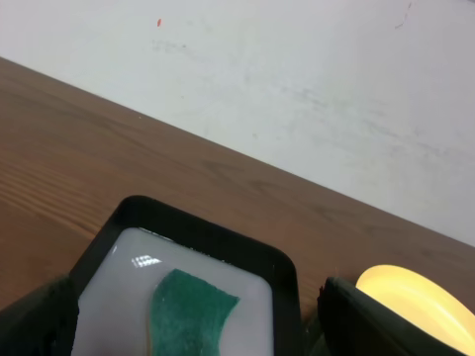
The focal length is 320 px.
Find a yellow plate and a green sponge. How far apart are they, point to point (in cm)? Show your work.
Yellow plate: at (400, 288), depth ≈ 36.6 cm
Green sponge: at (191, 307), depth ≈ 25.3 cm
Gap across the image ≈ 23.8 cm
Depth gap = 36.6 − 25.3 = 11.3 cm
Distance = √(gap across the image² + depth gap²) = √(23.8² + 11.3²) = 26.3 cm
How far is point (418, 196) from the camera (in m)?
0.589
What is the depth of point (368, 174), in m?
0.586
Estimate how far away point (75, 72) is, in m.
0.598
